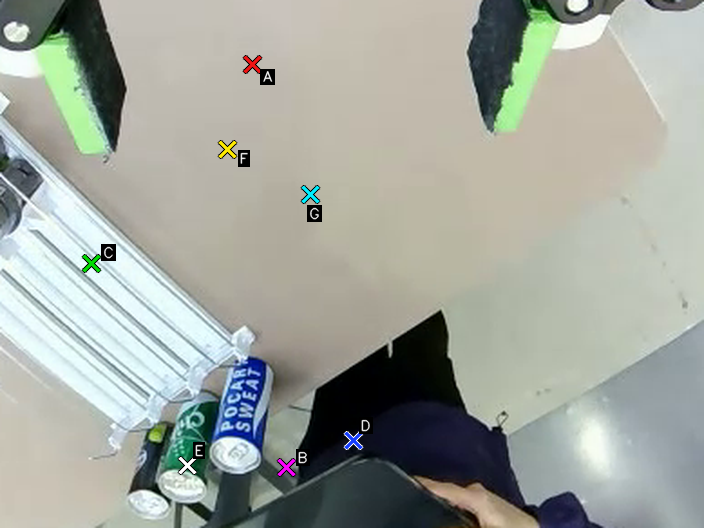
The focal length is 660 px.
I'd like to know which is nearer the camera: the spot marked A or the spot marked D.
The spot marked A.
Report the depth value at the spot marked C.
Around 66.2 cm.
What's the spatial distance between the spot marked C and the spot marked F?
Around 19.8 cm.
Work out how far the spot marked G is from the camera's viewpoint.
Around 63.2 cm.
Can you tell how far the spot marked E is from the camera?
Around 65.3 cm.
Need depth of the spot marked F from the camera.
Around 60.9 cm.
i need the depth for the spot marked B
Around 201.2 cm.
